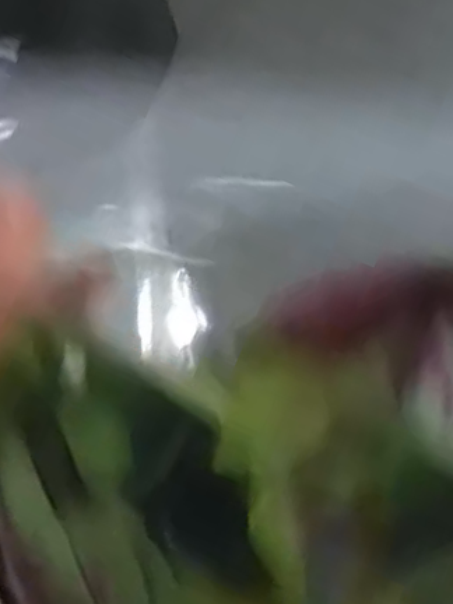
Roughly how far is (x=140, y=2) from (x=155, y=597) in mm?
678

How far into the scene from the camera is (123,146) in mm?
684

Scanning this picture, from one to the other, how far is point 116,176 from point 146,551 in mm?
512

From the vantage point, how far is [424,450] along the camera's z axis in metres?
0.179

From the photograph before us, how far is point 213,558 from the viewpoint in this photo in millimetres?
175

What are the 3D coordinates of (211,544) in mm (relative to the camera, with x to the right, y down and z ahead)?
(-3, 48, 175)

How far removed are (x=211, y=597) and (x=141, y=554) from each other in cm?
1.7

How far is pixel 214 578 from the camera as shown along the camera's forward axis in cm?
17.7

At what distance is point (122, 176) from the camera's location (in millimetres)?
670

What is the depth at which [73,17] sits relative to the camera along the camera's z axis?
789 millimetres

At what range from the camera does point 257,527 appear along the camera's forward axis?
0.165 metres

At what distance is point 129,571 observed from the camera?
184mm

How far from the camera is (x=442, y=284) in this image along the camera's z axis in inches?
7.35

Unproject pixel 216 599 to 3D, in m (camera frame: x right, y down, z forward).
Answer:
(-0.002, 0.060, 0.178)

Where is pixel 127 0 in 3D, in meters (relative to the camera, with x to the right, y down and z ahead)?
(-0.090, -0.274, 0.773)
